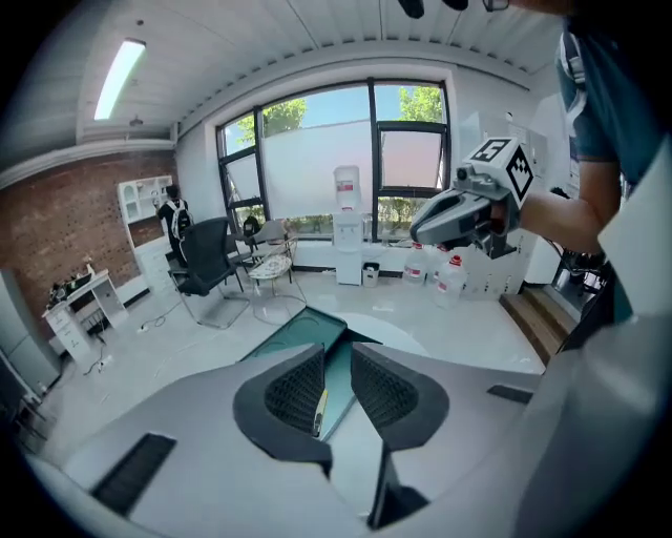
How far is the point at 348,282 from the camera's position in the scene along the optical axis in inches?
85.29

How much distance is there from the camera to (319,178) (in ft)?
7.547

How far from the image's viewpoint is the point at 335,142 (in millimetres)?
2011

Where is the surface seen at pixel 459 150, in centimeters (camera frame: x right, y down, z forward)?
(154.9, -147.5, 144.5)

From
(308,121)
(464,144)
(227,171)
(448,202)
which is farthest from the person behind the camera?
(227,171)

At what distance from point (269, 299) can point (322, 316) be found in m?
1.666

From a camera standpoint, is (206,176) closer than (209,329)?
No

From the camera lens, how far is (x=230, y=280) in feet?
7.760

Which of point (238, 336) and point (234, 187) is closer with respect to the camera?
point (238, 336)

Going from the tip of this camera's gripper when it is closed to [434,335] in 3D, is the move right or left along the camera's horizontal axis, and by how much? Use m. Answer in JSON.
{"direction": "right", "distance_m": 0.903}

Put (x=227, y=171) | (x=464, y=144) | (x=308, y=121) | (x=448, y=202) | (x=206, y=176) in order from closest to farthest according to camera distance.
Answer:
(x=448, y=202) → (x=464, y=144) → (x=308, y=121) → (x=206, y=176) → (x=227, y=171)

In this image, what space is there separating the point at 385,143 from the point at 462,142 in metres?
1.041

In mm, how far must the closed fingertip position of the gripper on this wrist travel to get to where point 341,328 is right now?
298

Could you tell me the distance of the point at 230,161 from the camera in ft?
7.839

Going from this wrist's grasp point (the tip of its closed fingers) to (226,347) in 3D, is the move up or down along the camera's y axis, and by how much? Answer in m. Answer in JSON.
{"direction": "down", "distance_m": 0.700}

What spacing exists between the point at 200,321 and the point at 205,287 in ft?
2.262

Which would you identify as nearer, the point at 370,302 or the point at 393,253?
the point at 370,302

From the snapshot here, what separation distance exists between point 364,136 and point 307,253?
199.9 centimetres

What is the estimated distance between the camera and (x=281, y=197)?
2561 mm

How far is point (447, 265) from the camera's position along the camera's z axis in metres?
1.476

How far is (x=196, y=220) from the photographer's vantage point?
2.321 metres

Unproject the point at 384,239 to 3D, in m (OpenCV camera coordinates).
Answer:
(0.733, -0.426, 2.387)

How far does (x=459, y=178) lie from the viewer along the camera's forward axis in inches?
7.25

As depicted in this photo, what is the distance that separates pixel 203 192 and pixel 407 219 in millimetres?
3693

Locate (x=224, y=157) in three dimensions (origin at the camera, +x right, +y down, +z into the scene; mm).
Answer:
(-2252, -2170, 2361)

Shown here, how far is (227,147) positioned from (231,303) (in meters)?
3.021

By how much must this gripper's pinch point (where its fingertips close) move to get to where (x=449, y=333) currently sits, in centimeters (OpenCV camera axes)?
(107.7, 59.9, 116.5)
